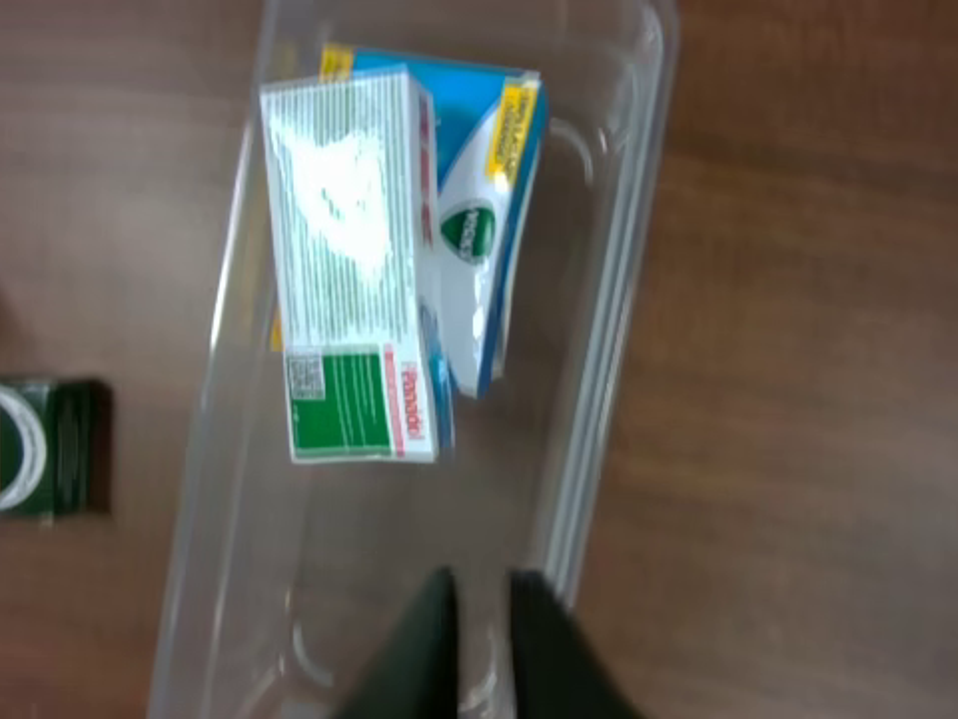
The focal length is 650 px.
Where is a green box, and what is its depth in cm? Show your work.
Location: (10, 458)
Opposite edges: (10, 513), (13, 380)
Size in the image = sqrt((13 - 10)^2 + (513 - 380)^2) = 133 px
True size: about 6.3 cm
Distance = focal length * true size / size in the image = 650 * 6.3 / 133 = 30.8 cm
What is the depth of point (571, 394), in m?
0.302
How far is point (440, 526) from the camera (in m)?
0.308
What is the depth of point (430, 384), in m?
0.207
